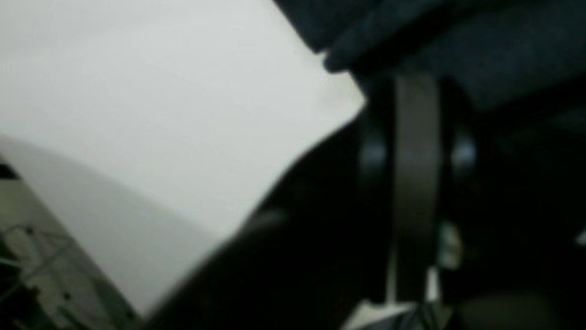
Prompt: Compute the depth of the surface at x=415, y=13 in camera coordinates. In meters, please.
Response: 0.137

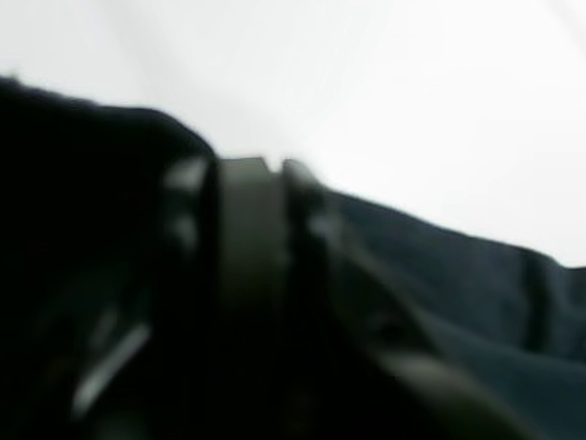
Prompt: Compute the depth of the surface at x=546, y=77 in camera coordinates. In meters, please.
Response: 0.465

